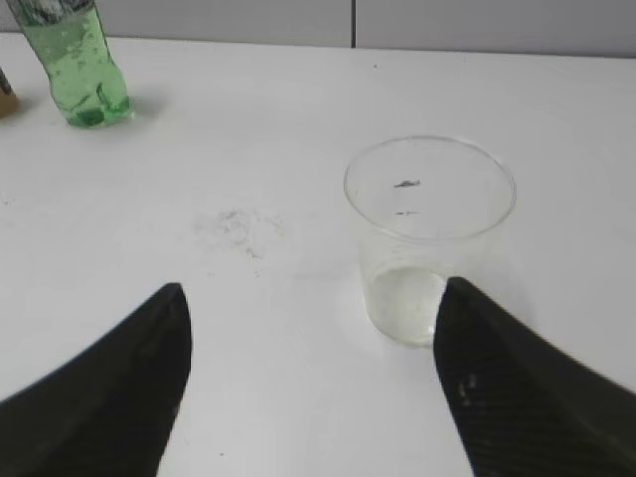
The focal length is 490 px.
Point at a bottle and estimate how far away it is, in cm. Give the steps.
Position in the image: (63, 30)
Edges: (45, 68), (105, 40)
Size in pixels = √((105 − 45)² + (68 − 40)²) = 66 px
Actual size ≈ 5.2 cm
Distance from the camera = focal length × actual size ÷ size in pixels = 490 × 5.2 ÷ 66 = 38.6 cm
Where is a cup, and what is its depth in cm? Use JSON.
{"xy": [431, 198], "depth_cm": 27.0}
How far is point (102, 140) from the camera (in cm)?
41.4
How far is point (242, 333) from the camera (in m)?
0.27
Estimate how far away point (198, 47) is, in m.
0.54
